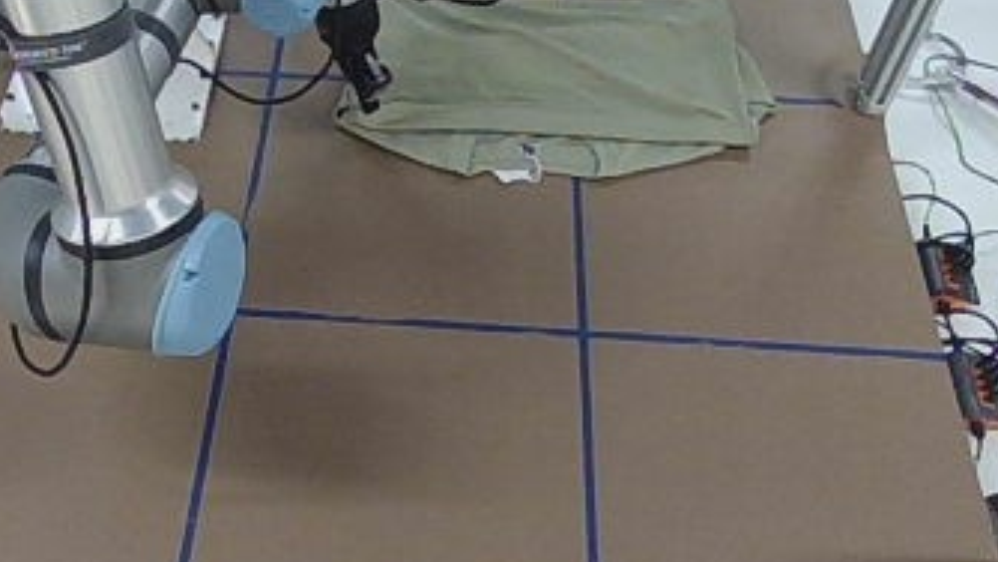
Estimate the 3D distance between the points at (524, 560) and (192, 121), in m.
0.709
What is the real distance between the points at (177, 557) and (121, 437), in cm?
15.2
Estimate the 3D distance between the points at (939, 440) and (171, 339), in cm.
81.2
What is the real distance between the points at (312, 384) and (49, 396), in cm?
28.2
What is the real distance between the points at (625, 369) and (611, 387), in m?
0.033
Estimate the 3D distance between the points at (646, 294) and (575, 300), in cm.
8.6
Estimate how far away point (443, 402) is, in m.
1.178
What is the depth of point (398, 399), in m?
1.185
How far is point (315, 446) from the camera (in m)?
1.147
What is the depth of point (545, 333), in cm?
123.6
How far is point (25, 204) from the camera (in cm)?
90.9
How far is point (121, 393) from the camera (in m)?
1.182
